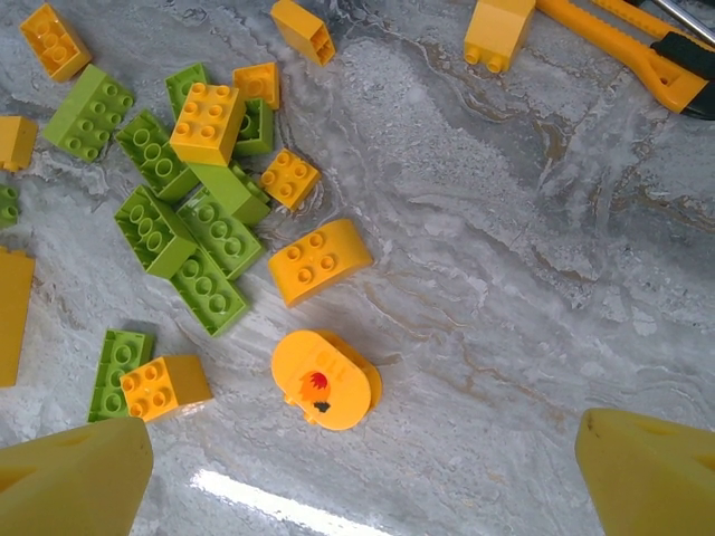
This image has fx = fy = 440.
- Quick one: depth of the curved orange brick @ (318,260)?
- approximately 26.3 centimetres
- Next, the distance between the grey marbled table @ (502,280) and the curved orange brick @ (318,260).
- approximately 11.0 centimetres
- Give the depth of the spot at pixel (372,453) relative to the camera.
- approximately 25.9 centimetres
- Say whether the grey marbled table @ (502,280) sits closer to the lens than the spot at pixel (117,154) does. Yes or no?
- yes
- I need to know which of the spot at pixel (359,418) and the spot at pixel (444,64) is farther from the camera.
- the spot at pixel (444,64)
